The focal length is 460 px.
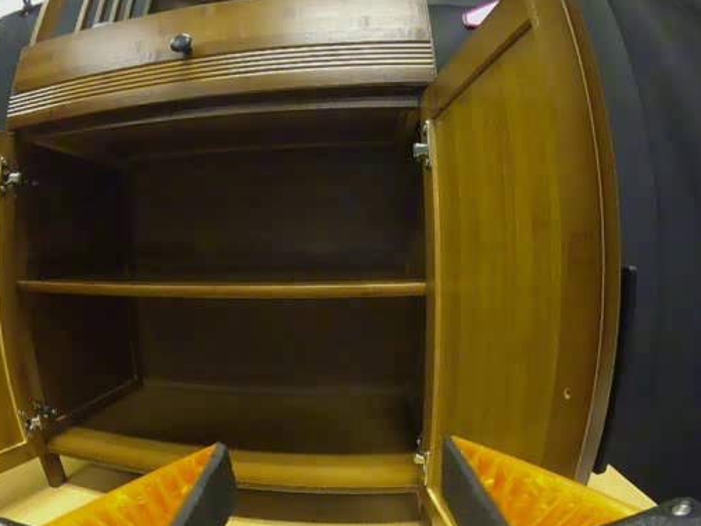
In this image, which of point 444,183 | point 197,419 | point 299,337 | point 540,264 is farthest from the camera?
point 299,337

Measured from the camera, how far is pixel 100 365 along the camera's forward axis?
74.2 centimetres

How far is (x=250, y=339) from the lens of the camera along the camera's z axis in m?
0.90

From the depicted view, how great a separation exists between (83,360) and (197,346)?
0.885 feet

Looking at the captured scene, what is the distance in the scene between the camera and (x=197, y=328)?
906 millimetres

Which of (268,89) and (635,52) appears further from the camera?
(635,52)

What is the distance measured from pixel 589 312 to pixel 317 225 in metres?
0.72

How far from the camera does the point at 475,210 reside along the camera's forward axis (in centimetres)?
34.6

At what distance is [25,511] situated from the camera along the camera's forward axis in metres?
0.43

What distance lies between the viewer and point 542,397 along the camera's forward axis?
0.23 meters

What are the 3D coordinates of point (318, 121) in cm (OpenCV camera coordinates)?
(-4.0, -20.8, 54.7)

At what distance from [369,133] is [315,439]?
547mm

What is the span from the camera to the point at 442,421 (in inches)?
17.68

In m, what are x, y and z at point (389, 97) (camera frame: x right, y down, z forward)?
(0.047, -0.213, 0.472)

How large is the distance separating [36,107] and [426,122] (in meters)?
0.52

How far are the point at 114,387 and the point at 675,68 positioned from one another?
1.63m

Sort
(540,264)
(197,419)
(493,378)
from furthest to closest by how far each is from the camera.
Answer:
(197,419) > (493,378) > (540,264)

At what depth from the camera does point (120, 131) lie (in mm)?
522

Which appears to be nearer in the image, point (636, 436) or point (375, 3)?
point (375, 3)

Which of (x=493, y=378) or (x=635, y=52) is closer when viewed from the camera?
(x=493, y=378)

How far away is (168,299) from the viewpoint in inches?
35.63

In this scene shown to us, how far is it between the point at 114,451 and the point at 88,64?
635 millimetres

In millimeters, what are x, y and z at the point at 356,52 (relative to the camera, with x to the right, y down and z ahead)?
(10, -271, 451)
